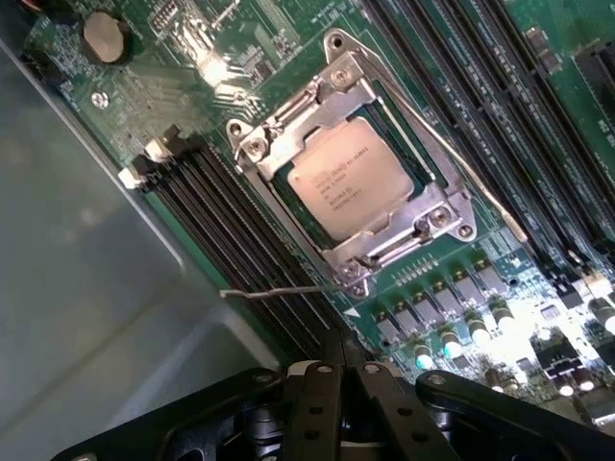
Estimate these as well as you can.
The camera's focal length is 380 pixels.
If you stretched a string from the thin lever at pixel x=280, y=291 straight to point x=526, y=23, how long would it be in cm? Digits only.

15.0

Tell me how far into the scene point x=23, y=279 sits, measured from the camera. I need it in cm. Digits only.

12.7

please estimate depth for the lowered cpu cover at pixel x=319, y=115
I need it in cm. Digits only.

15.2

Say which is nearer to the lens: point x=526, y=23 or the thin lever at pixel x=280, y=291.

point x=526, y=23

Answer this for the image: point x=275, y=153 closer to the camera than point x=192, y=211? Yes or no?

yes

